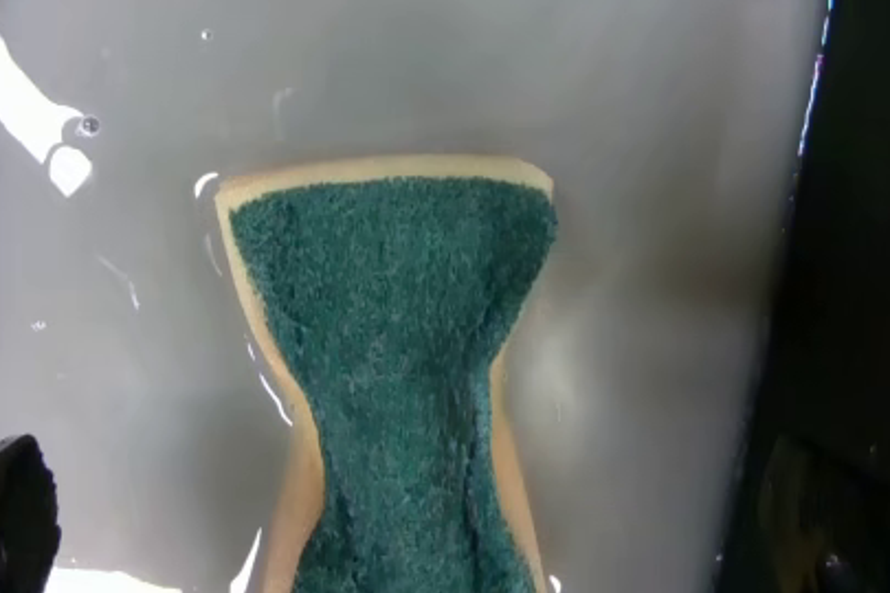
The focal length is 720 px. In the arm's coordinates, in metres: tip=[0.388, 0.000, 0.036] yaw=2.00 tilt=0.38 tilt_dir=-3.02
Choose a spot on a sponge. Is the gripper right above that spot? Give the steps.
Sponge: at (387, 249)
Spot straight below the gripper: (390, 424)
Offset right in the image ≈ 0.000 m
Offset up in the image ≈ 0.029 m
Image right, in the arm's axes = (cos(yaw), sin(yaw)) = (cos(2.00), sin(2.00)) = (-0.416, 0.909)
Image up, in the arm's axes = (-sin(yaw), cos(yaw)) = (-0.909, -0.416)
Move = offset right × image right + offset up × image up = 0.000 × (-0.416, 0.909) + 0.029 × (-0.909, -0.416) = (-0.026, -0.012) m
New position = tip + move = (0.388, 0.000) + (-0.026, -0.012) = (0.362, -0.012) m
Length of the move = √((-0.026)² + (-0.012)²) = 0.029 m
Lined up (within 0.02 m)? 0.029 ≥ 0.02, so no
